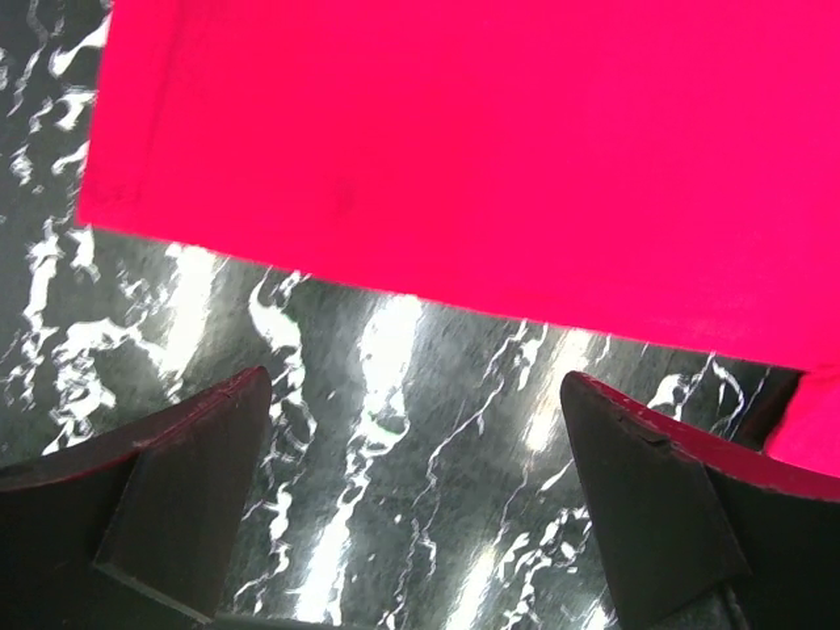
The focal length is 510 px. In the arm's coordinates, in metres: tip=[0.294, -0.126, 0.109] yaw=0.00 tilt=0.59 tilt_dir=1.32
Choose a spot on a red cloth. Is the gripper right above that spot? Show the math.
Red cloth: at (617, 167)
Spot straight below the gripper: (383, 298)
Offset right in the picture: about 0.111 m
Offset up in the picture: about 0.061 m
Picture right, in the arm's axes = (cos(yaw), sin(yaw)) = (cos(0.00), sin(0.00)) = (1.000, 0.000)
Picture up, in the arm's axes = (-sin(yaw), cos(yaw)) = (0.000, 1.000)
Move = offset right * picture right + offset up * picture up = 0.111 * (1.000, 0.000) + 0.061 * (0.000, 1.000) = (0.111, 0.061) m
Target = tip + move = (0.294, -0.126) + (0.111, 0.061) = (0.405, -0.065) m
Distance to move = sqrt(0.111^2 + 0.061^2) = 0.127 m
Lined up (within 0.02 m)? 0.127 >= 0.02, so no
